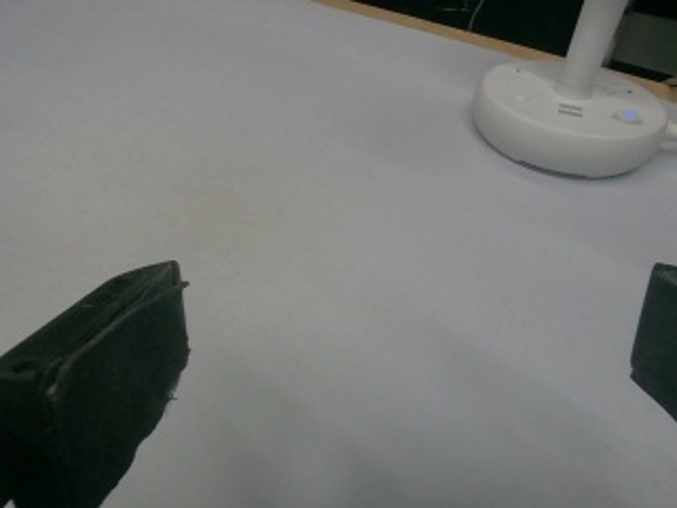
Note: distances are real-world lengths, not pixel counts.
### What's the as-the-crow-flies distance from pixel (561, 87) to pixel (629, 168)? Round it.
7 centimeters

### Between pixel (189, 73) and pixel (561, 87), which is nearer the lens?
Pixel (561, 87)

### Report the depth value at pixel (515, 115). Round it.
27 centimeters

### What's the camera depth reading for pixel (595, 180)? Round it.
27 centimeters

### How far back from the lens is pixel (53, 62)? Round it.
37 centimeters

### What distance separates pixel (629, 168) from the camera? Round it.
26 centimeters

